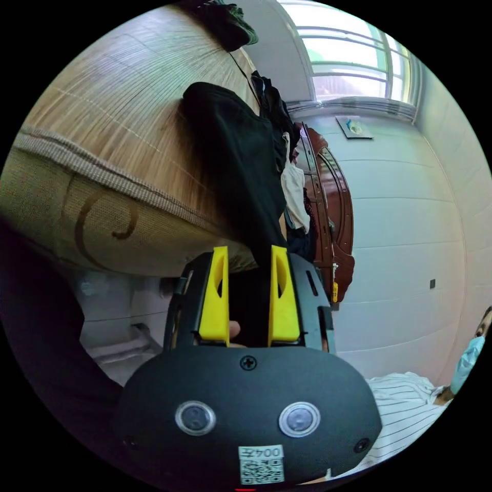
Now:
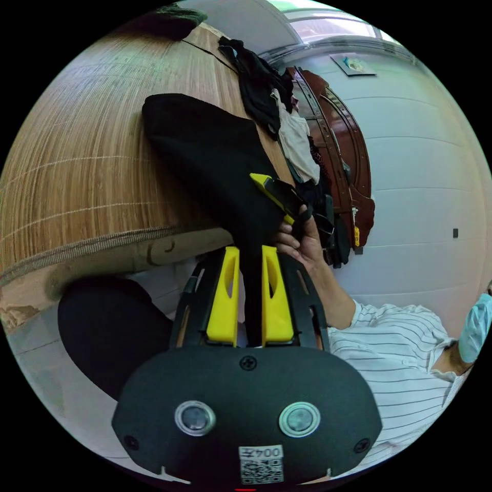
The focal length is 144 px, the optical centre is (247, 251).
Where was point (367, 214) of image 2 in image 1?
[346, 271]
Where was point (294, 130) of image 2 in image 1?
[293, 178]
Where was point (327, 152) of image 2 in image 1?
[316, 207]
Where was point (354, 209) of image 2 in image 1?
[335, 265]
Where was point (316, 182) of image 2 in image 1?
[306, 231]
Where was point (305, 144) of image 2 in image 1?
[300, 193]
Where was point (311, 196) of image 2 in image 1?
[300, 244]
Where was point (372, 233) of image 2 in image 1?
[350, 290]
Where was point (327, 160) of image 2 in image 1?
[316, 215]
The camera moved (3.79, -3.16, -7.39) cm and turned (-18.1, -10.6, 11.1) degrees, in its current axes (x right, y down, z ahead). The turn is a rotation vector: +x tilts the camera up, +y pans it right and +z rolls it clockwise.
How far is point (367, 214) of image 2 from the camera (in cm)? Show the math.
Same point in image 1: (346, 271)
Lens distortion: too large to triangulate
Estimated depth ≈ 111.8 cm
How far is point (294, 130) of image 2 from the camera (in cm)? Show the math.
Same point in image 1: (293, 178)
Lens distortion: too large to triangulate
Estimated depth ≈ 74.6 cm
